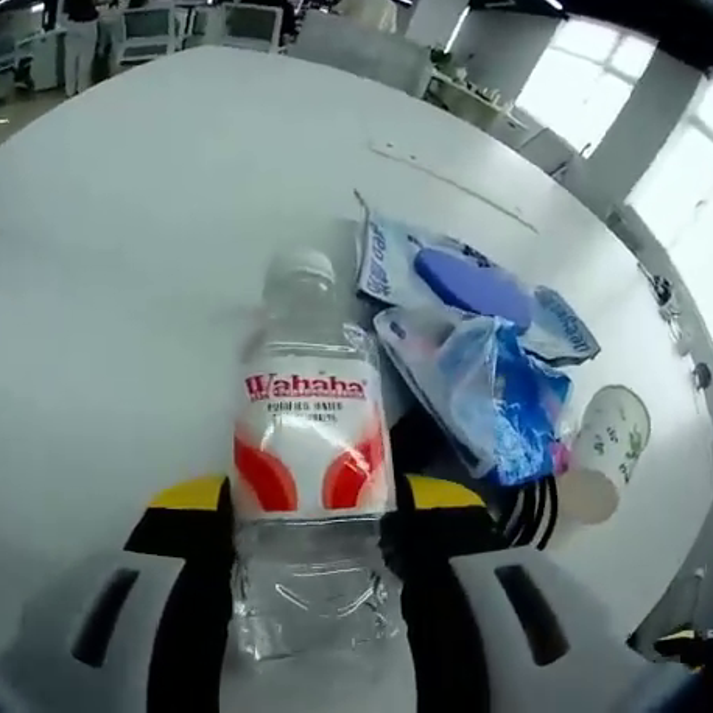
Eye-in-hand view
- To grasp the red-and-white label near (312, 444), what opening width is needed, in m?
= 0.048
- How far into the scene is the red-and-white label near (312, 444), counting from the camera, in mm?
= 90
